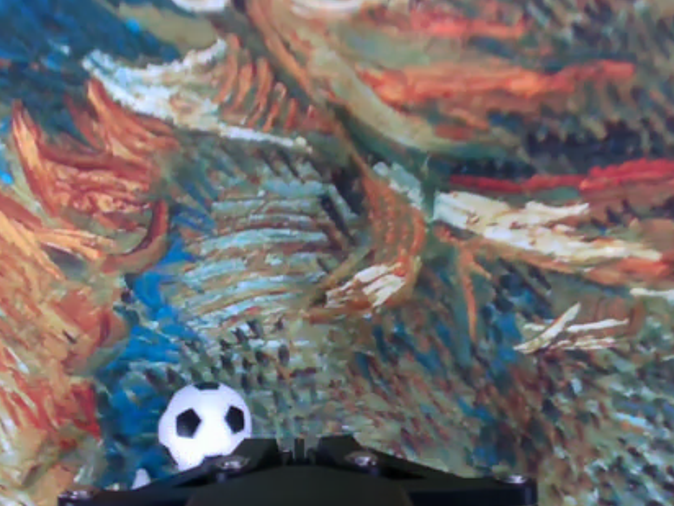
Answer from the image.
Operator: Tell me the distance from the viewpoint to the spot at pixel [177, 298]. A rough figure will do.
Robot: 12 in.
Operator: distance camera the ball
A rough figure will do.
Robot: 11 in.
